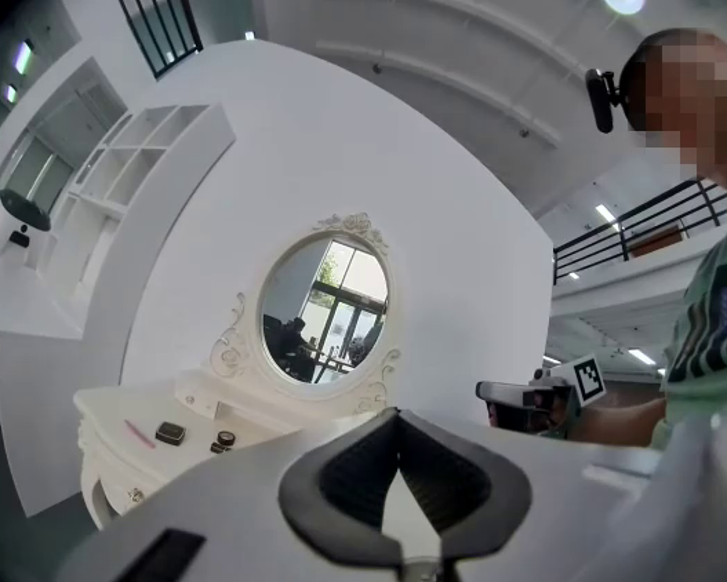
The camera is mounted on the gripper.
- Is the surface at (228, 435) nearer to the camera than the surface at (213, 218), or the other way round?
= surface at (228, 435)
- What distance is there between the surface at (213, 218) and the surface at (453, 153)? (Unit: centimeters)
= 127.1
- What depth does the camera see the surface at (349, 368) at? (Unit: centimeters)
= 70.9
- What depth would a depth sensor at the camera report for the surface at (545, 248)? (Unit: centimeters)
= 93.6
